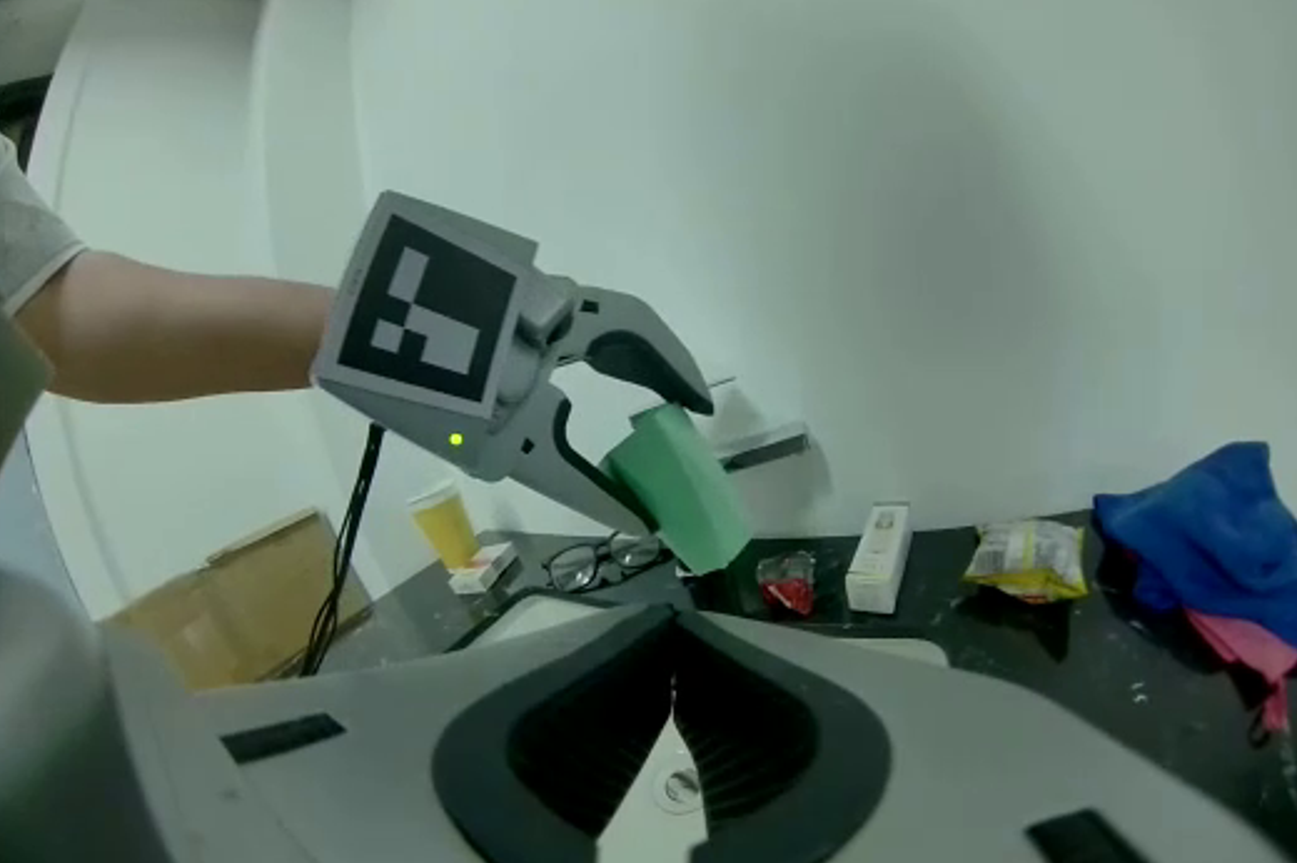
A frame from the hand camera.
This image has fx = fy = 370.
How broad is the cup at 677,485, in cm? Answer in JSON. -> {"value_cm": 5.2}
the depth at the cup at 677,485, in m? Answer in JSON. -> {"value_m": 0.207}
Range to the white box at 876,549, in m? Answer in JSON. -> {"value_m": 0.257}
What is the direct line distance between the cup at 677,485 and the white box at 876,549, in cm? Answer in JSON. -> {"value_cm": 17.0}
